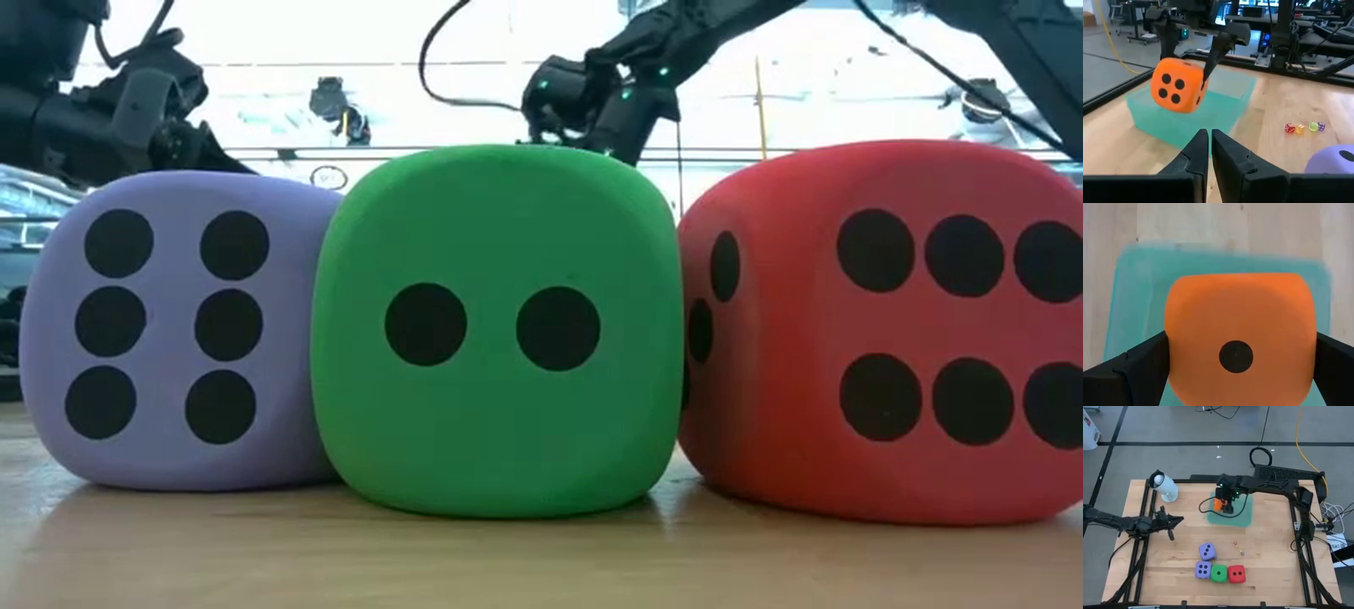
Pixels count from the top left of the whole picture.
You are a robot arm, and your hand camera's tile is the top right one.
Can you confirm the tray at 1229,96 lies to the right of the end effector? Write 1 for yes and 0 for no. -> 1
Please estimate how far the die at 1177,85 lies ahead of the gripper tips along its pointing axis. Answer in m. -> Around 0.191m
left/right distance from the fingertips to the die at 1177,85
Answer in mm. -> Left by 35mm
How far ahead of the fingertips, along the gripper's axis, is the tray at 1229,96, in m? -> Around 0.381m
